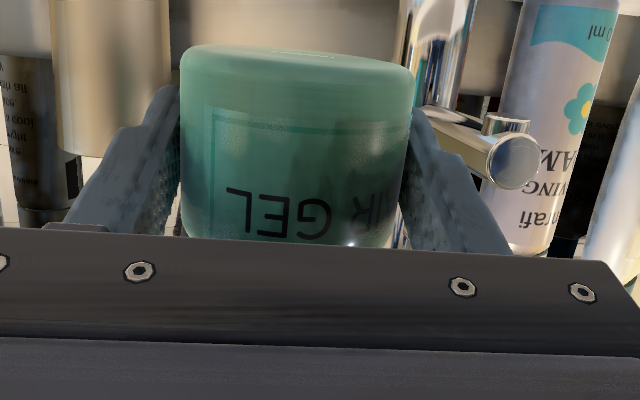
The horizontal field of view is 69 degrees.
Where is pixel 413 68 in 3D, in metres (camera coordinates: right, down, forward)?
(0.055, -0.077, 0.275)

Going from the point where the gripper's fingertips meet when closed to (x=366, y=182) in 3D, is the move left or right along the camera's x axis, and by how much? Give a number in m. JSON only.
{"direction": "right", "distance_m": 0.021}

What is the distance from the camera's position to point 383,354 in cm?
6.4

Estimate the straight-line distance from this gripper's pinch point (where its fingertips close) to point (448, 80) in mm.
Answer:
149

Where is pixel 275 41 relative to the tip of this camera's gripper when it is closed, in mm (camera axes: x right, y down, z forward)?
(-23, -88, 177)

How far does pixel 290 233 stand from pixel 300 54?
51 millimetres

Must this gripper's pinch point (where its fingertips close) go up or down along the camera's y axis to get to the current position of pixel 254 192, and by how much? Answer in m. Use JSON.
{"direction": "down", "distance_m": 0.025}

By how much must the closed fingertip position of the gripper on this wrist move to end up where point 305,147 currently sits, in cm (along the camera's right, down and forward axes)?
(0.6, 1.4, -5.0)

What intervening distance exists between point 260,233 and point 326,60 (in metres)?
0.047

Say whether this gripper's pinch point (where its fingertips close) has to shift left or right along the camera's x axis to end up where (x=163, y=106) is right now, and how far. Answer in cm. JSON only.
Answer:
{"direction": "left", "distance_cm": 3.7}

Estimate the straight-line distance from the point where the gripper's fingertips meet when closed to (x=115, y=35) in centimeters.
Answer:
14.7

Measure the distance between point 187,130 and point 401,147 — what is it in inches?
2.29

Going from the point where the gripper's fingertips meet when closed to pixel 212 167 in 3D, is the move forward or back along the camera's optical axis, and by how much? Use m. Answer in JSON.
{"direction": "back", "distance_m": 0.043}

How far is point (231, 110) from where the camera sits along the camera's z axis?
4.37 inches

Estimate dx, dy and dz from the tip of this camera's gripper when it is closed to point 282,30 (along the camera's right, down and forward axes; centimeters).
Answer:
(-1.8, -9.5, 17.6)

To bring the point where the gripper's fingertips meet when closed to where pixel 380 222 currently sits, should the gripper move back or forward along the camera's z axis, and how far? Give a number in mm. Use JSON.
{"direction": "back", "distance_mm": 30}

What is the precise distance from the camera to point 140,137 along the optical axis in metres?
0.122

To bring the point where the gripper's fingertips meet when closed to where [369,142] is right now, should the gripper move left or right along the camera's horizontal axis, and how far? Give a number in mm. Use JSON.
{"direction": "right", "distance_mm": 22}

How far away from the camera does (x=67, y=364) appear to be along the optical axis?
2.21 inches

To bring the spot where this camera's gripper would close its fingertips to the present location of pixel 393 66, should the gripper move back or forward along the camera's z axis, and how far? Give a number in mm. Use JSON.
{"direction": "back", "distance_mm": 34}
